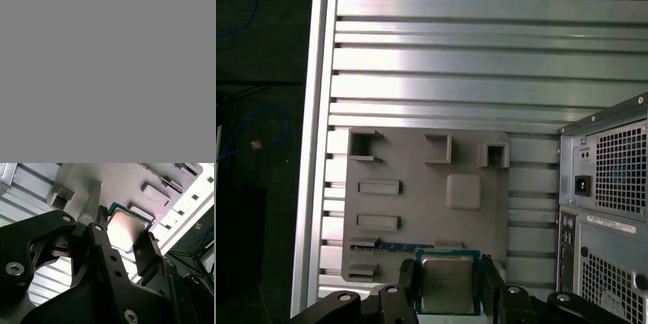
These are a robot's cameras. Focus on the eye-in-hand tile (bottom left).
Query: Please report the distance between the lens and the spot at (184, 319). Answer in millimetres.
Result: That's 76 millimetres.
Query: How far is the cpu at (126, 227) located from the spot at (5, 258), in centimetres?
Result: roughly 9.4 centimetres
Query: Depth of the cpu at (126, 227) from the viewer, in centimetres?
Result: Estimated at 14.3 centimetres.
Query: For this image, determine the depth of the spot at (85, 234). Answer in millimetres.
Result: Maybe 110 millimetres.
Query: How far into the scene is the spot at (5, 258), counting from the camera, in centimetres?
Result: The spot at (5, 258) sits about 6.8 centimetres away.
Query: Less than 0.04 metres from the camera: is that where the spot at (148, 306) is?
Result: No
